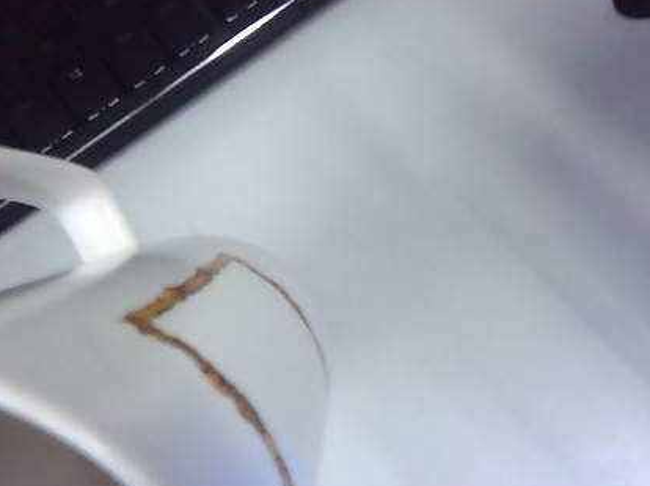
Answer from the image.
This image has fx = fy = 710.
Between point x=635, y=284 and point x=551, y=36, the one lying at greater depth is point x=551, y=36.
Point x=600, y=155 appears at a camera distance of 29.2 centimeters.
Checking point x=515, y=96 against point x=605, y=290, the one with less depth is point x=605, y=290.
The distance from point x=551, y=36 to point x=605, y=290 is 12.2 centimeters.
